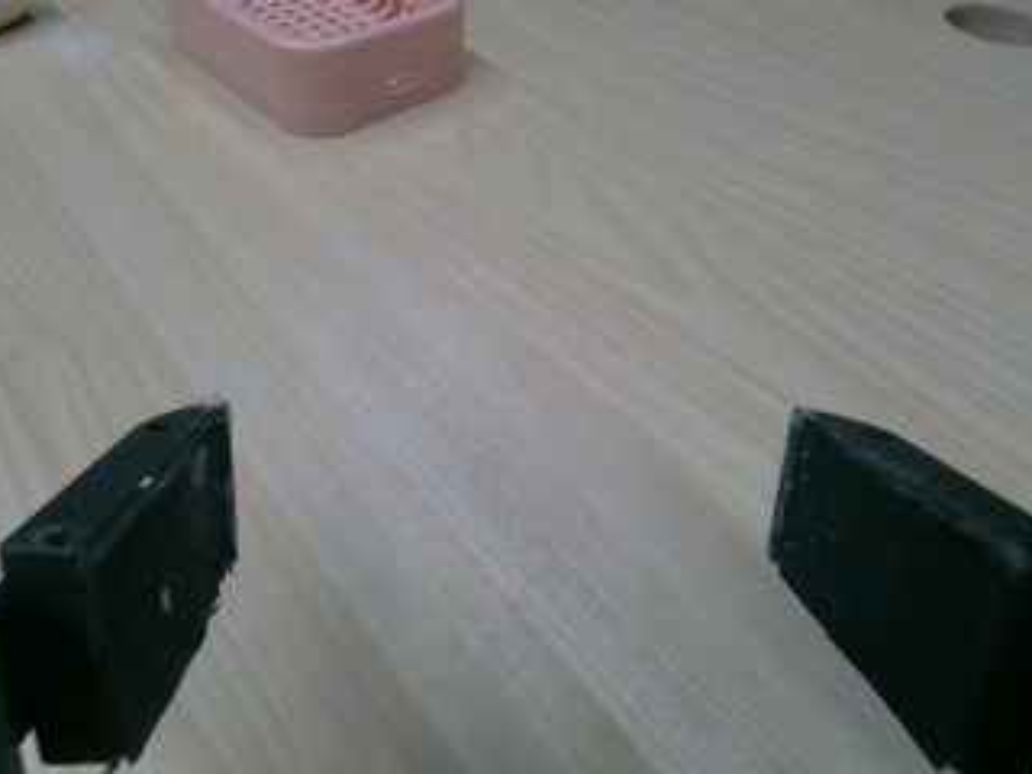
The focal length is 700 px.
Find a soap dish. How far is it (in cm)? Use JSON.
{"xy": [320, 56], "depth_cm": 24.0}
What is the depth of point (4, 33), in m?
0.313
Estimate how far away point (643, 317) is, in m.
0.195
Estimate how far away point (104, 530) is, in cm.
6.5
